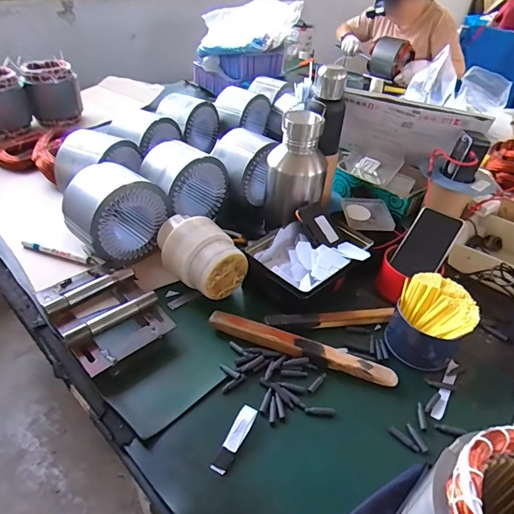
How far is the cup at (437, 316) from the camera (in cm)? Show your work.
Endpoints: (453, 280), (409, 366)
Physical size ≈ 14.2 cm
Size in the image = √((453 - 409)² + (366 - 280)²) = 97 px
Focal length ≈ 390 px
Distance = focal length · physical size / size in the image = 390 · 14.2 / 97 = 57.1 cm
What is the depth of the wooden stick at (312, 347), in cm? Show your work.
Endpoints: (208, 317), (397, 381)
Physical size ≈ 29.0 cm
Size in the image = √((397 - 208)² + (381 - 317)²) = 200 px
Distance = focal length · physical size / size in the image = 390 · 29.0 / 200 = 56.5 cm
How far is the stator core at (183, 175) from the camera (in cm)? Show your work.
Endpoints: (142, 161), (224, 200)
Physical size ≈ 18.6 cm
Size in the image = √((224 - 142)² + (200 - 161)²) = 91 px
Distance = focal length · physical size / size in the image = 390 · 18.6 / 91 = 79.7 cm
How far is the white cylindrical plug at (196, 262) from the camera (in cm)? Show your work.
Endpoints: (164, 221), (240, 286)
Physical size ≈ 16.5 cm
Size in the image = √((240 - 164)² + (286 - 221)²) = 100 px
Distance = focal length · physical size / size in the image = 390 · 16.5 / 100 = 64.3 cm
